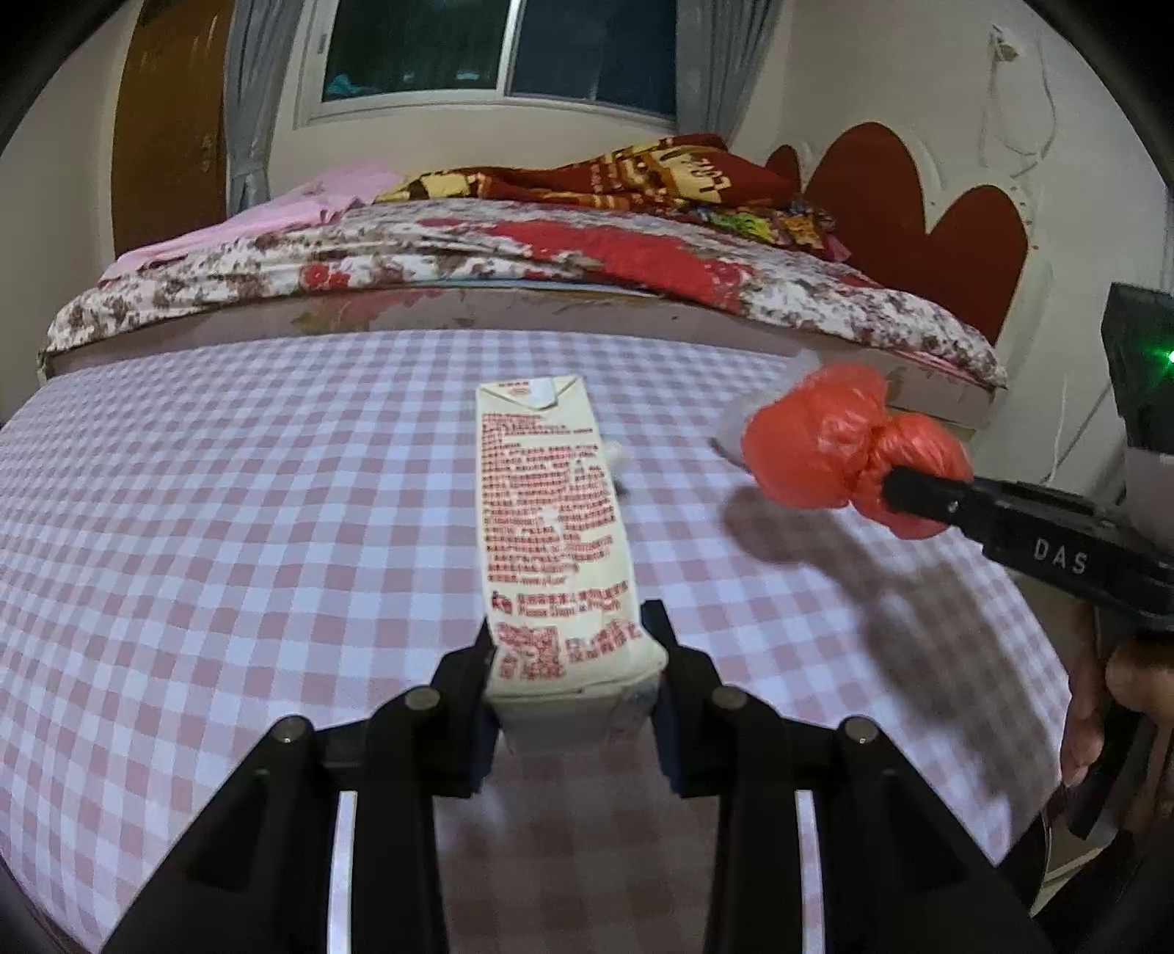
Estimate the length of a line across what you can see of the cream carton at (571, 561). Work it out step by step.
Real size ≈ 3.4 cm
Endpoints: (481, 566), (630, 558)
Size in the image = sqrt((630 - 481)^2 + (566 - 558)^2) = 149 px
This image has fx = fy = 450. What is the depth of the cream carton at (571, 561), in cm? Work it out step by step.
Distance = focal length * real size / size in the image = 450 * 3.4 / 149 = 10.3 cm
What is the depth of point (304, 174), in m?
1.239
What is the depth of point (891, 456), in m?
0.155
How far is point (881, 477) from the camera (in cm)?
16.1
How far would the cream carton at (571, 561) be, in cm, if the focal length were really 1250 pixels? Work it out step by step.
Distance = focal length * real size / size in the image = 1250 * 3.4 / 149 = 28.5 cm
